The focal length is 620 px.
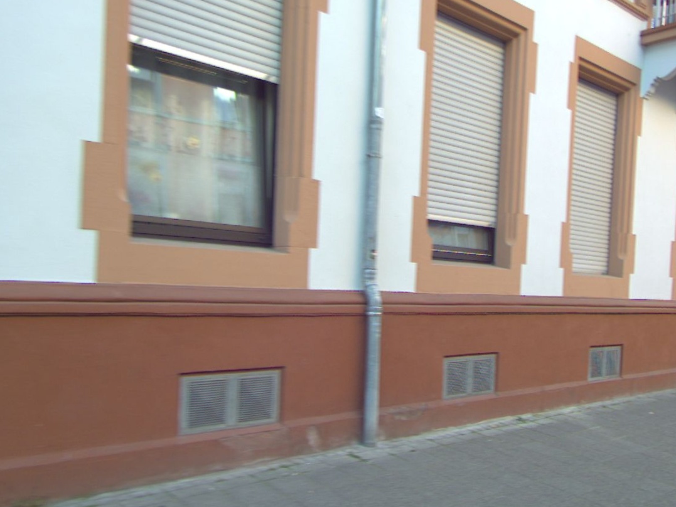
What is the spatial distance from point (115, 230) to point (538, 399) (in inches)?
190

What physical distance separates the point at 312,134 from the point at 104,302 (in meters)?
2.00

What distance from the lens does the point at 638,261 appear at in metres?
8.29

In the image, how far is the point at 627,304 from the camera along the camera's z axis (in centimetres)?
796

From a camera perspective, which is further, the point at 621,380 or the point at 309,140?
the point at 621,380

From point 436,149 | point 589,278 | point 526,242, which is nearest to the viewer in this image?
point 436,149

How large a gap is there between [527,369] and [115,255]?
4.52 metres

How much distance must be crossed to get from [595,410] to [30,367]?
5.83 meters

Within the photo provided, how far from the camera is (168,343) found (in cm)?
389

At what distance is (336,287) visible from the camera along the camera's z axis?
4922mm

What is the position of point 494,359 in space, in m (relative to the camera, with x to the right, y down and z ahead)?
(1.57, 1.02, 6.19)

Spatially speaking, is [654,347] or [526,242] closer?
[526,242]

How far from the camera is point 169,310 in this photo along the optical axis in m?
3.88

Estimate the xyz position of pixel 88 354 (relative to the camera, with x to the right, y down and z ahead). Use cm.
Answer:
(-146, 57, 357)

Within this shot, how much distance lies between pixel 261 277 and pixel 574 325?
4324 millimetres

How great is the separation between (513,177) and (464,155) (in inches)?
22.9

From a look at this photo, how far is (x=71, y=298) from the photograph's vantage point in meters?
3.49

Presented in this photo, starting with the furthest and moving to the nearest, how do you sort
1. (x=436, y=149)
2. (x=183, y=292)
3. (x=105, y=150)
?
(x=436, y=149) → (x=183, y=292) → (x=105, y=150)

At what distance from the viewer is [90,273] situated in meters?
3.72

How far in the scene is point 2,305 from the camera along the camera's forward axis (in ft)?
10.8

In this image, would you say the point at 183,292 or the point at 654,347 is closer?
the point at 183,292

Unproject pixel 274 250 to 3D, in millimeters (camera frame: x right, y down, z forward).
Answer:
(-476, -17, 4607)

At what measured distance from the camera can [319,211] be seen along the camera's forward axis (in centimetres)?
480
